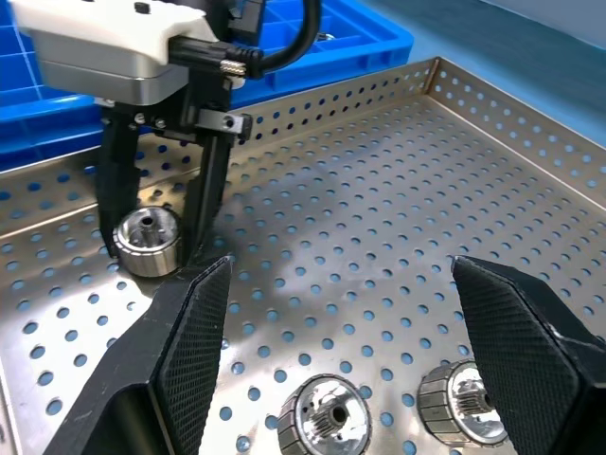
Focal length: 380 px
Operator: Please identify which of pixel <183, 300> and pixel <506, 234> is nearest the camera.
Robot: Pixel <183, 300>.
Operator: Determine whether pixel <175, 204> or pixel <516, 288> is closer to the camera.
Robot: Pixel <516, 288>.
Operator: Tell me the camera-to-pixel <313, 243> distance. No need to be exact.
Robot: About 24 cm.
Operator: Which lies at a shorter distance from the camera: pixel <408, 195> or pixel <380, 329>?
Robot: Pixel <380, 329>.
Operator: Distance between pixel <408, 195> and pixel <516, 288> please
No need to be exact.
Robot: About 21 cm.
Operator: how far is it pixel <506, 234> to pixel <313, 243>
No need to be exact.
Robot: About 14 cm.
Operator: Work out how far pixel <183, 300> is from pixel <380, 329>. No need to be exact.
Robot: About 15 cm.
